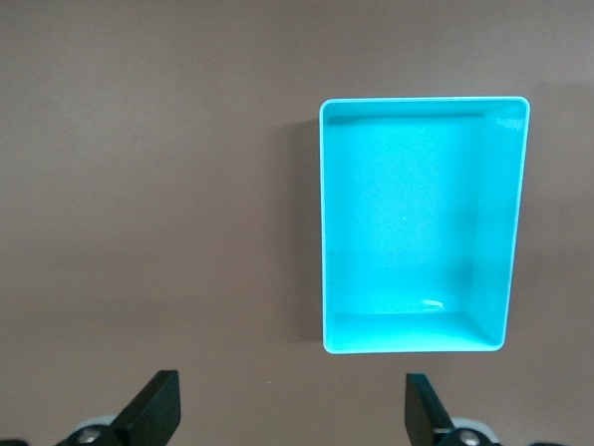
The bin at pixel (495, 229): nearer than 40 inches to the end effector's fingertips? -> Yes.
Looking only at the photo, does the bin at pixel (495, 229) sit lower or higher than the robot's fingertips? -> Higher.
